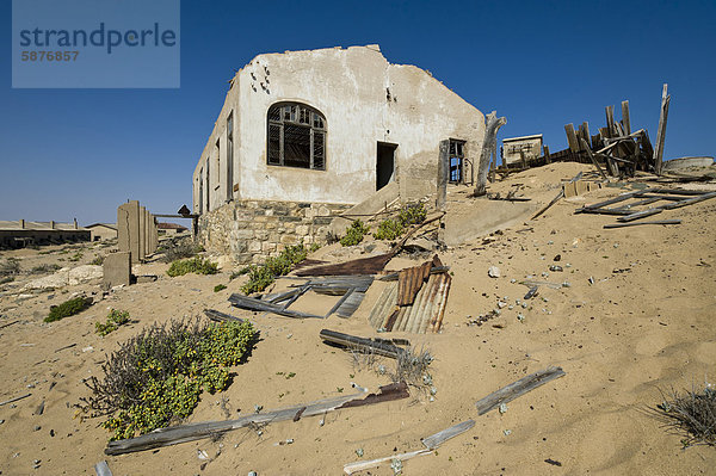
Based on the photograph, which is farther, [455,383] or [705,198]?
[705,198]

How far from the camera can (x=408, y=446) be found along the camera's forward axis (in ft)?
7.71

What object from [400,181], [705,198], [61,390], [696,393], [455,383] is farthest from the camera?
[400,181]

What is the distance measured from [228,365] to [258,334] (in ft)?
2.58

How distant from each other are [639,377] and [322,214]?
8.84 metres

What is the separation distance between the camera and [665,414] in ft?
6.84

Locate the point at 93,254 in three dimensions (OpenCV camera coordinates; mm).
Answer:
(-16306, 1031, 18094)

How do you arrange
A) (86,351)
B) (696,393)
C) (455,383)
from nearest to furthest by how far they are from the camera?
(696,393)
(455,383)
(86,351)

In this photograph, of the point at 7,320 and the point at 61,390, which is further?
the point at 7,320

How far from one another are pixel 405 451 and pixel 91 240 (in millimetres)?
38653

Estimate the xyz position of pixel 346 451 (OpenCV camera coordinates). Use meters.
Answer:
(-0.09, 1.75, 2.40)

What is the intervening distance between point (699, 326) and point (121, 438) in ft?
18.8

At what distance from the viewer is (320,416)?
9.29 feet

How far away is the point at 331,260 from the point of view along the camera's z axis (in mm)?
7973

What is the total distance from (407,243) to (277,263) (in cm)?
337

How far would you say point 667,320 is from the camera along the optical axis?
3100 mm

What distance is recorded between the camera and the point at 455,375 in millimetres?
3121

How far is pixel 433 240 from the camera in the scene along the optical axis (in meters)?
7.21

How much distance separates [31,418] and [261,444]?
9.33 feet

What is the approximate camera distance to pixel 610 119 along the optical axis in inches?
343

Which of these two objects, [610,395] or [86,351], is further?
[86,351]

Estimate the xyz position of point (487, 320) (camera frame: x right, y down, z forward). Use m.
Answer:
(1.84, 1.17, 4.18)

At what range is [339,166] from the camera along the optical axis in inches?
418
